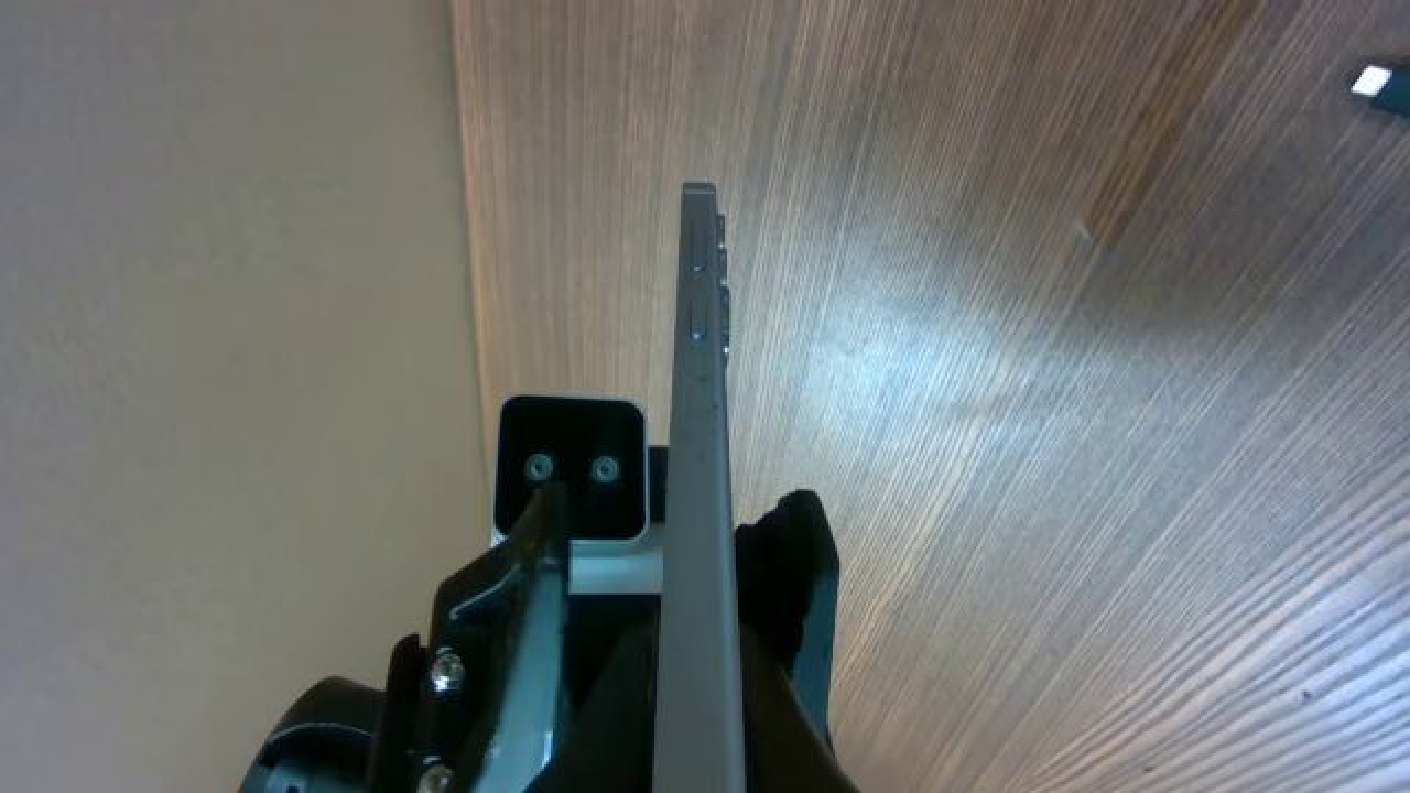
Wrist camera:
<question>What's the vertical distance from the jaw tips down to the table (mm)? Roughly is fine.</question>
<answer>264</answer>
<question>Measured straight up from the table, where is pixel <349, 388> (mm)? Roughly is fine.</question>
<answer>111</answer>
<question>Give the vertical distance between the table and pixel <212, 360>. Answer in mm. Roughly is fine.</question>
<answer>189</answer>
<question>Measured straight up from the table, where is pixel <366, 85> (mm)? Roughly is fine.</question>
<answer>61</answer>
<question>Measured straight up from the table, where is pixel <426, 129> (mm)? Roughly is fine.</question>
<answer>22</answer>
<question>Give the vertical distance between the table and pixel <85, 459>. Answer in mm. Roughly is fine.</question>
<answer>265</answer>
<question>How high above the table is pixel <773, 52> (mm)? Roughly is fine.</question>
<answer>0</answer>
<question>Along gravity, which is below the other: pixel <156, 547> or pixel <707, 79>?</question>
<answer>pixel <707, 79></answer>
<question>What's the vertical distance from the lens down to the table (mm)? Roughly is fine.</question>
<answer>311</answer>
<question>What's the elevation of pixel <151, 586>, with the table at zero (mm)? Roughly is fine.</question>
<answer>269</answer>
